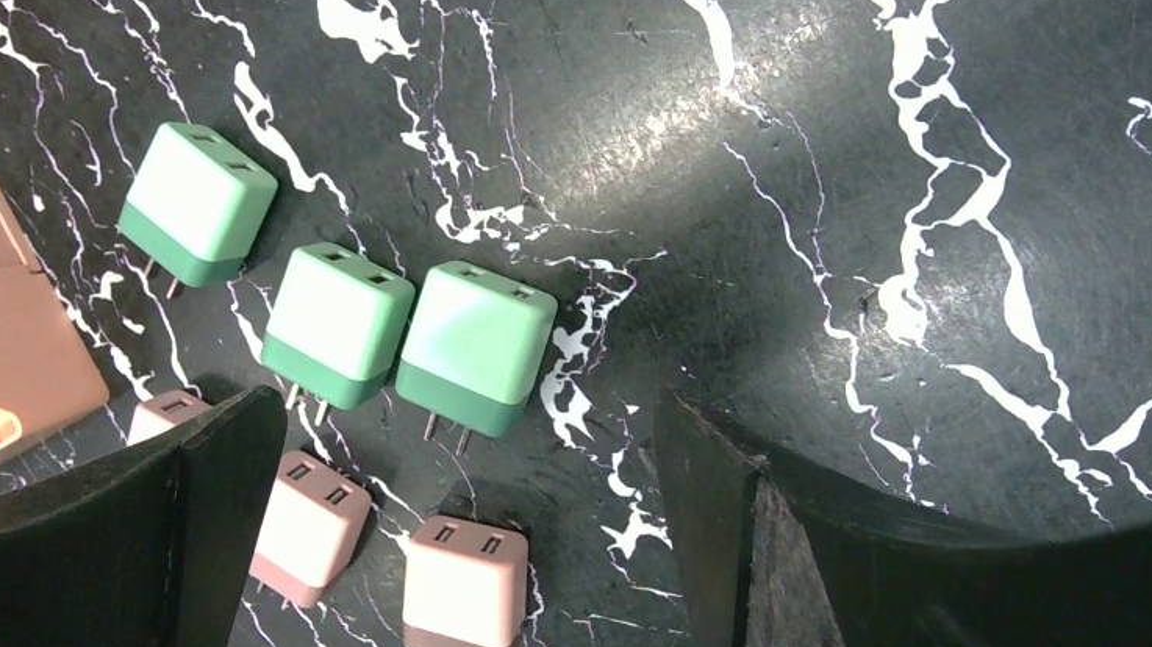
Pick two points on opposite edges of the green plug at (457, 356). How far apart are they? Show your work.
Physical size ~ 4.3 cm
Edge pixels: (405, 339), (534, 382)
Apparent size = sqrt((534 - 405)**2 + (382 - 339)**2) = 136 px
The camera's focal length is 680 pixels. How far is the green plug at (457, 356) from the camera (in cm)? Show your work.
Depth = focal length * physical size / apparent size = 680 * 4.3 / 136 = 21.5 cm
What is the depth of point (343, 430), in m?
0.27
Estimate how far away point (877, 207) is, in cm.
18.9
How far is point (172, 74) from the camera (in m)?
0.25
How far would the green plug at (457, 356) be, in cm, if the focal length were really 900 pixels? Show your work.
Depth = focal length * physical size / apparent size = 900 * 4.3 / 136 = 28.5 cm
